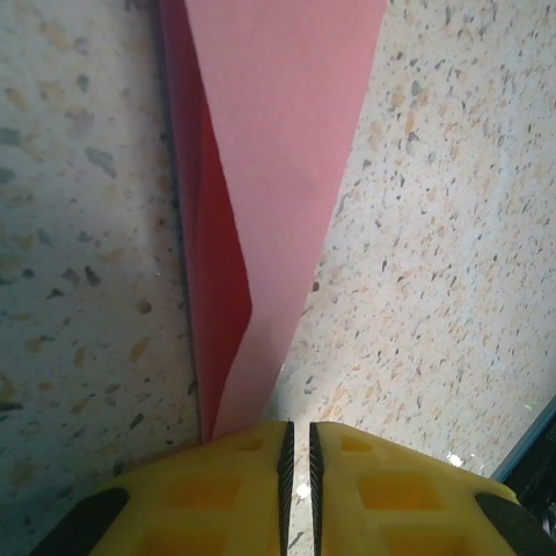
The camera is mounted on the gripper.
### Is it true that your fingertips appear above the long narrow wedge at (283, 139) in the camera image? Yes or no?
No

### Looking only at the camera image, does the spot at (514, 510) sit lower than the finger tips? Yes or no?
Yes

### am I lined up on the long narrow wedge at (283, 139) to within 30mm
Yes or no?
No

